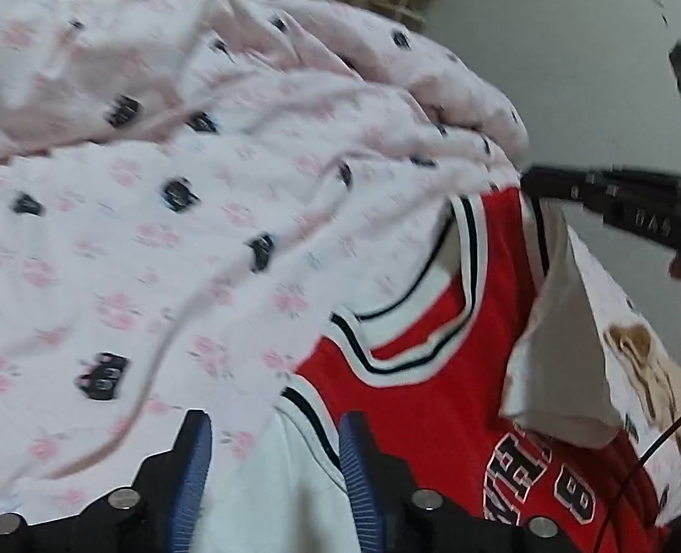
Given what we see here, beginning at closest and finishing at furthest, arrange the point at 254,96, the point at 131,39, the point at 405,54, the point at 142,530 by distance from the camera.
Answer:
the point at 142,530, the point at 131,39, the point at 254,96, the point at 405,54

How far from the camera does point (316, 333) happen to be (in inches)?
9.85

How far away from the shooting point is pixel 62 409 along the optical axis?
0.498 ft

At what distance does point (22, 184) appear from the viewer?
9.33 inches

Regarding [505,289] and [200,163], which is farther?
[200,163]

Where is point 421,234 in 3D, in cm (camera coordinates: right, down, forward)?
(8.0, -4.1, 38.8)

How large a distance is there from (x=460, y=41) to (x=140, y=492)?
2.088 m

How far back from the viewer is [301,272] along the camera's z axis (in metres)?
0.282

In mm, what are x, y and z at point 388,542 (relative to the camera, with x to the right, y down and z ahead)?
(11, 50, 64)

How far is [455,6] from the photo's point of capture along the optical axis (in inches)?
63.85

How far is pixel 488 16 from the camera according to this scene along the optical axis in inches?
58.45

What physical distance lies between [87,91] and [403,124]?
332mm

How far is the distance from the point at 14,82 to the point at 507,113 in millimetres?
717

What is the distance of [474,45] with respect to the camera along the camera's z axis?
1.592 metres

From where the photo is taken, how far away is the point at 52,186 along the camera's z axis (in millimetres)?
249

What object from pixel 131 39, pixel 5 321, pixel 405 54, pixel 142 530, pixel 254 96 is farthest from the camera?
pixel 405 54

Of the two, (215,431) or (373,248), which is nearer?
(215,431)

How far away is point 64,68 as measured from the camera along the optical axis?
238mm

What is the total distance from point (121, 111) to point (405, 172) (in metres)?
0.295

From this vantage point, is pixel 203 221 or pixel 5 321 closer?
pixel 5 321

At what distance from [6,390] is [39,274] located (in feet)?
0.289

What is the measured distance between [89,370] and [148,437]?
1.97 inches

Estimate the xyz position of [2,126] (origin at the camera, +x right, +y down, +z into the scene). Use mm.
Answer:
(-266, -136, 227)
